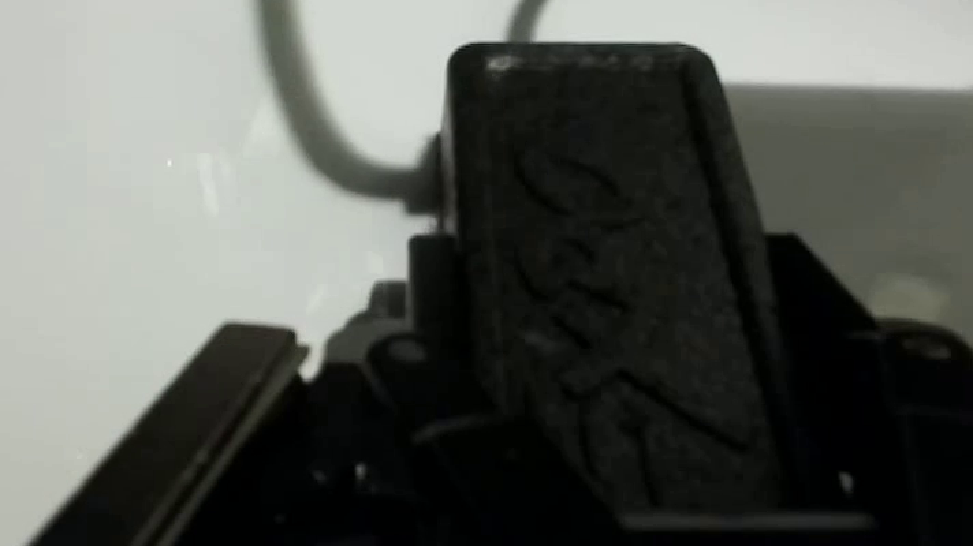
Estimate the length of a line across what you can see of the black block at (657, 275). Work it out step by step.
Real span ≈ 4.6 cm
Edges: (468, 325), (764, 247)
Span in pixels = √((764 − 468)² + (325 − 247)²) = 306 px
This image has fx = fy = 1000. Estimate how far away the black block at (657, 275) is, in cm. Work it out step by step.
Depth = focal length × real span ÷ span in pixels = 1000 × 4.6 ÷ 306 = 15.0 cm
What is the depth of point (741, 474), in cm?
12.9
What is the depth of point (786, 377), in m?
0.135
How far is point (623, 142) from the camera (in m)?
0.163
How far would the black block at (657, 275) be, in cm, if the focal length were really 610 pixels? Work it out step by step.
Depth = focal length × real span ÷ span in pixels = 610 × 4.6 ÷ 306 = 9.2 cm
